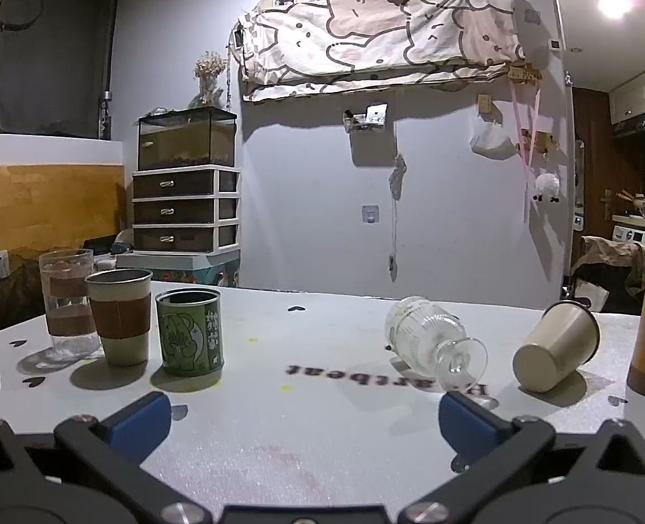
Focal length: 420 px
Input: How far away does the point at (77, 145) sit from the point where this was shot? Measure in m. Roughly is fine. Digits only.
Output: 1.32
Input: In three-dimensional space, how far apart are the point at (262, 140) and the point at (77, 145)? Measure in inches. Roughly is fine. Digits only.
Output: 28
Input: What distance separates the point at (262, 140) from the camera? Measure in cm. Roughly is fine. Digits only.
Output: 140
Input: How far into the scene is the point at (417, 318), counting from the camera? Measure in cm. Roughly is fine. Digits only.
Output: 43
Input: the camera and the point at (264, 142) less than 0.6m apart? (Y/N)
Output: N
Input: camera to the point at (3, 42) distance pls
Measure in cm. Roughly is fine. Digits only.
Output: 95
